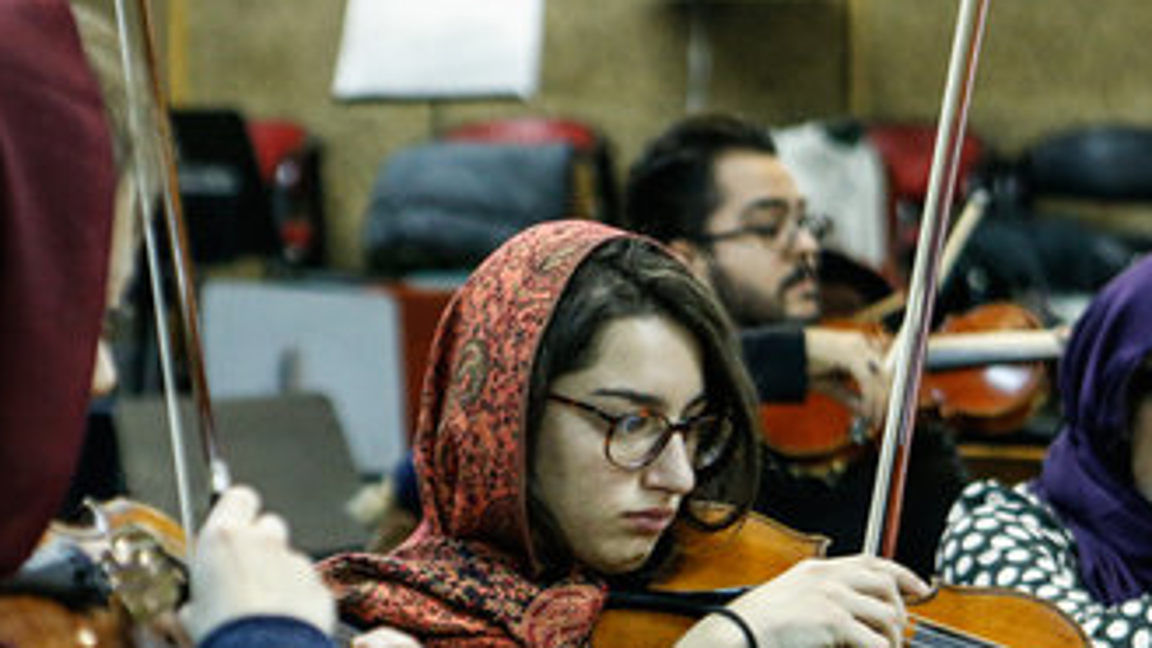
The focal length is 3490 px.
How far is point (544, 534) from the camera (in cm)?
245.2
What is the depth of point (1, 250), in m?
1.799
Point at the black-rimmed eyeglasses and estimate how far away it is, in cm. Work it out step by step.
Pixel: (656, 432)
Edges: (551, 401), (730, 446)
Apparent span = √((730 - 551)² + (446 - 401)²) = 185 px
Physical span ≈ 12.8 cm
Distance = focal length · physical span / apparent span = 3490 · 12.8 / 185 = 241.5 cm
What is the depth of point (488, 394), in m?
2.397
